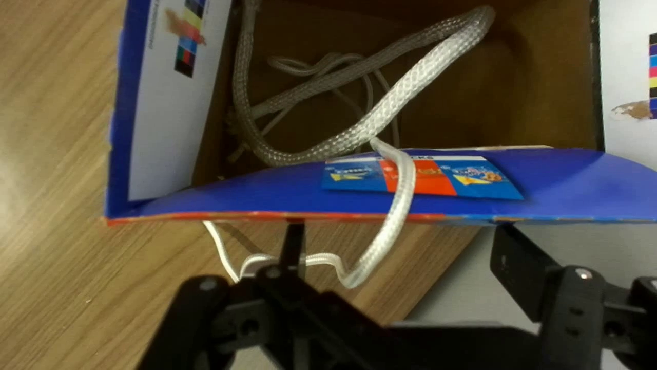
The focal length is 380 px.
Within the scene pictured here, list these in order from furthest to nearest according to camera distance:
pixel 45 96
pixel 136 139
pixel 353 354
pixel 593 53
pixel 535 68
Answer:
pixel 45 96 → pixel 535 68 → pixel 593 53 → pixel 136 139 → pixel 353 354

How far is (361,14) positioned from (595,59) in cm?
20.8

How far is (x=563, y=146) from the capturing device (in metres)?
0.242

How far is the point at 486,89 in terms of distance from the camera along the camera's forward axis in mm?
360

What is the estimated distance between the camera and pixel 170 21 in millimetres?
141

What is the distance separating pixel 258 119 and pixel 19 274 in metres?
0.250

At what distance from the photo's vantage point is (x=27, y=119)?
325mm

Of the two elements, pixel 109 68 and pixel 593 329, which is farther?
pixel 109 68

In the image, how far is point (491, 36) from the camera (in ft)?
1.143

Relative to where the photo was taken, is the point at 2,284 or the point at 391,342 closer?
the point at 391,342

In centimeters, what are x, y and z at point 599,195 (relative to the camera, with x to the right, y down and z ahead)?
(11.2, 0.3, 15.7)

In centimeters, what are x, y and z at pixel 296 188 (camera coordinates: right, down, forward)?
(-1.4, 0.0, 15.3)

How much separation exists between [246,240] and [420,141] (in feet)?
0.630

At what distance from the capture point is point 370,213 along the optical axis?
0.135 meters

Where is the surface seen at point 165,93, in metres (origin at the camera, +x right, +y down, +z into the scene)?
(-0.065, -0.037, 0.148)

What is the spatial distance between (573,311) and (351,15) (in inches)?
12.75

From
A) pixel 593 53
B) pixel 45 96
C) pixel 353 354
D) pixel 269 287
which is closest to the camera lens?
pixel 353 354

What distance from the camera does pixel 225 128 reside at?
1.084ft

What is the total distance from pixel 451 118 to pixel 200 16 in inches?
10.60

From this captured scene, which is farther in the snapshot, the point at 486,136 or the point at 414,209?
the point at 486,136

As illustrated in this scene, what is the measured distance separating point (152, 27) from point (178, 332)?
102 millimetres

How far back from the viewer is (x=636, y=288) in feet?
0.362

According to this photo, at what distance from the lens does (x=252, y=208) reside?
0.441 feet
